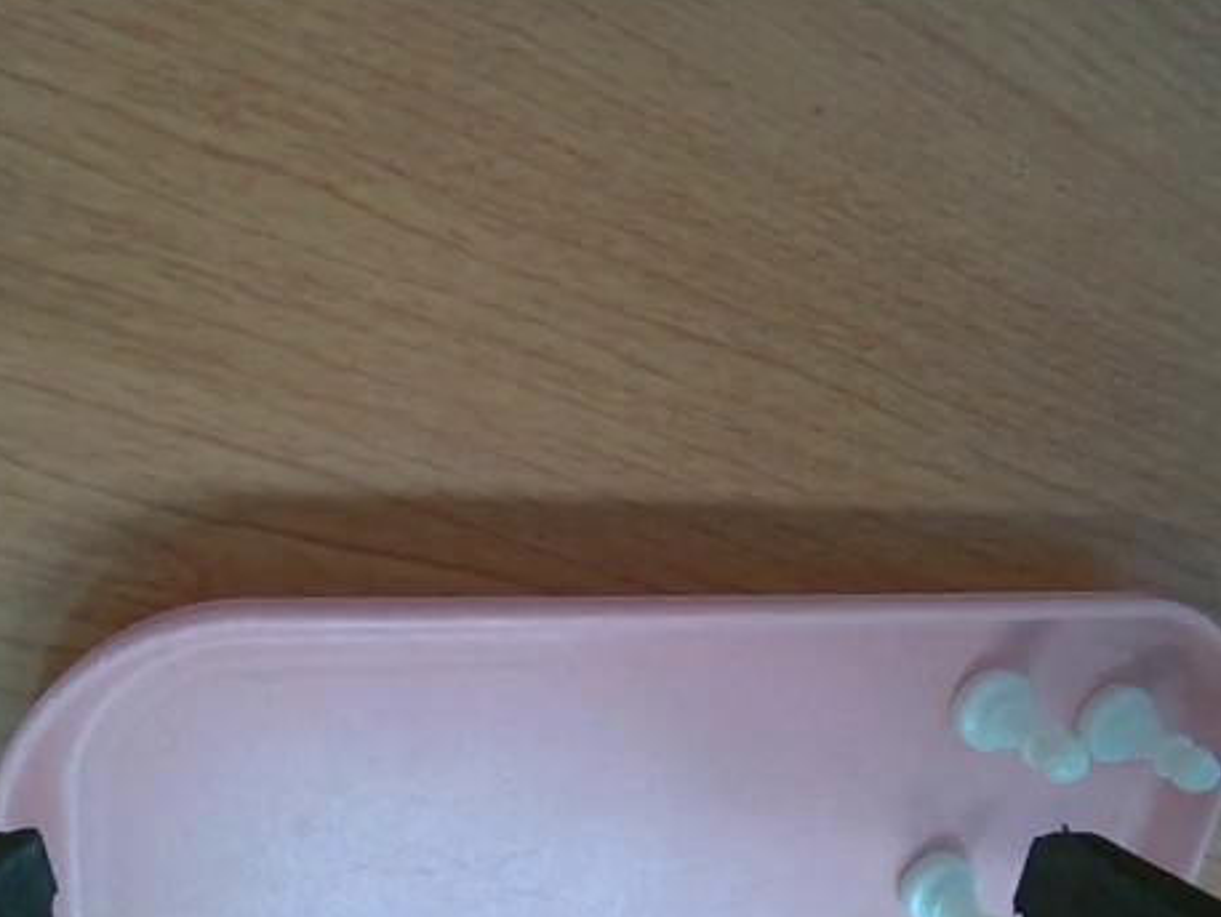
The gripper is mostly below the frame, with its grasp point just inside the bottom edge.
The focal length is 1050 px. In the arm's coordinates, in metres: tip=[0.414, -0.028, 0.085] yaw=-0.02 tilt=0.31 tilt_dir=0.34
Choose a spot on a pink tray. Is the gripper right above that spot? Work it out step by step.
Pink tray: at (470, 878)
Where the gripper would land: (412, 625)
Error right in the picture ≈ 0.009 m
Error up in the picture ≈ -0.051 m
Picture right, in the arm's axes = (cos(yaw), sin(yaw)) = (cos(-0.02), sin(-0.02)) = (1.000, -0.020)
Picture up, in the arm's axes = (-sin(yaw), cos(yaw)) = (0.020, 1.000)
Move = error right · picture right + error up · picture up = 0.009 · (1.000, -0.020) + (-0.051) · (0.020, 1.000) = (0.008, -0.051) m
Goal = tip + move = (0.414, -0.028) + (0.008, -0.051) = (0.422, -0.079) m
Length of the move = √(0.008² + (-0.051)²) = 0.052 m
Lined up (within 0.02 m)? 0.052 ≥ 0.02, so no
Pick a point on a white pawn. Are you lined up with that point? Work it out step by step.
White pawn: at (998, 715)
Where the gripper would land: (412, 625)
Error right in the picture ≈ 0.107 m
Error up in the picture ≈ -0.032 m
Picture right, in the arm's axes = (cos(yaw), sin(yaw)) = (cos(-0.02), sin(-0.02)) = (1.000, -0.020)
Picture up, in the arm's axes = (-sin(yaw), cos(yaw)) = (0.020, 1.000)
Move = error right · picture right + error up · picture up = 0.107 · (1.000, -0.020) + (-0.032) · (0.020, 1.000) = (0.106, -0.034) m
Goal = tip + move = (0.414, -0.028) + (0.106, -0.034) = (0.520, -0.062) m
Length of the move = √(0.106² + (-0.034)²) = 0.111 m
Lined up (within 0.02 m)? 0.111 ≥ 0.02, so no
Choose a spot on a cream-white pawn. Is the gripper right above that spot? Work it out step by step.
Cream-white pawn: at (1121, 729)
Where the gripper would land: (412, 625)
Error right in the picture ≈ 0.135 m
Error up in the picture ≈ -0.039 m
Picture right, in the arm's axes = (cos(yaw), sin(yaw)) = (cos(-0.02), sin(-0.02)) = (1.000, -0.020)
Picture up, in the arm's axes = (-sin(yaw), cos(yaw)) = (0.020, 1.000)
Move = error right · picture right + error up · picture up = 0.135 · (1.000, -0.020) + (-0.039) · (0.020, 1.000) = (0.134, -0.042) m
Goal = tip + move = (0.414, -0.028) + (0.134, -0.042) = (0.548, -0.070) m
Length of the move = √(0.134² + (-0.042)²) = 0.140 m
Lined up (within 0.02 m)? 0.140 ≥ 0.02, so no
